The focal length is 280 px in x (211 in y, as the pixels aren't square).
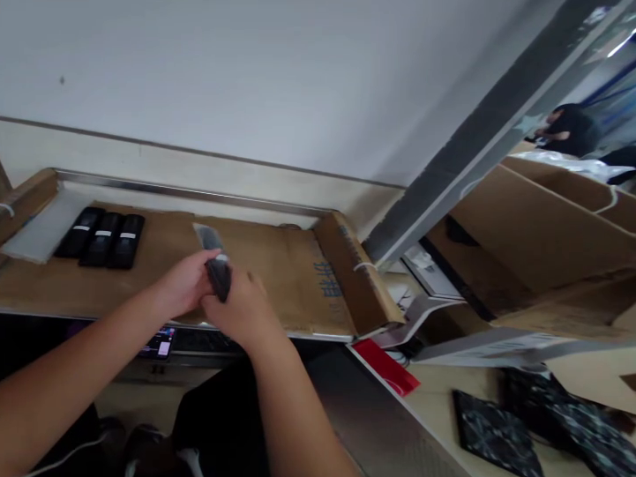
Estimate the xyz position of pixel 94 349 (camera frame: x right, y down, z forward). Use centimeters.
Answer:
(-21.5, 14.8, 22.8)

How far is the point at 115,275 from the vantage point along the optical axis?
0.390 m

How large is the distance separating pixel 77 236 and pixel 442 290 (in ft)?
2.369

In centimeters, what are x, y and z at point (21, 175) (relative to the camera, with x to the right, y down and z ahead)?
(-59.5, -17.3, 40.6)

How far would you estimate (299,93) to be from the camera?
45.7cm

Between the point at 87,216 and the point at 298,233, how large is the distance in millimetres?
458

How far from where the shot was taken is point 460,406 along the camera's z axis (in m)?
1.336

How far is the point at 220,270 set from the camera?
0.390 metres

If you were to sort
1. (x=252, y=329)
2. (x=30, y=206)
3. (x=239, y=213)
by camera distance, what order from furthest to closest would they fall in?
1. (x=239, y=213)
2. (x=30, y=206)
3. (x=252, y=329)

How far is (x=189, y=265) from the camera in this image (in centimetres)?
31.5

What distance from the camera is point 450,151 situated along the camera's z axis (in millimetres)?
507

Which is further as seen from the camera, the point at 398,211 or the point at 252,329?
the point at 398,211

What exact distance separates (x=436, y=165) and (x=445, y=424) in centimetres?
127.0

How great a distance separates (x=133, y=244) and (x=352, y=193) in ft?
1.590

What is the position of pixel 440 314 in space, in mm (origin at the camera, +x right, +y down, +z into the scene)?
(511, 451, 1547)

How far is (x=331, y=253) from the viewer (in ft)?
2.047

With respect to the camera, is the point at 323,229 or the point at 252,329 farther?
the point at 323,229

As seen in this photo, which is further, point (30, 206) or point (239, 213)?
point (239, 213)

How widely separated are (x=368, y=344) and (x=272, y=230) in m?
0.618

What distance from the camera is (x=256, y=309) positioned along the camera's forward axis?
31.6 centimetres

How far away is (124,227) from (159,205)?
124mm

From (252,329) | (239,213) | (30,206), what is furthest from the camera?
(239,213)

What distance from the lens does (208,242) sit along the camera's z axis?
0.411 m
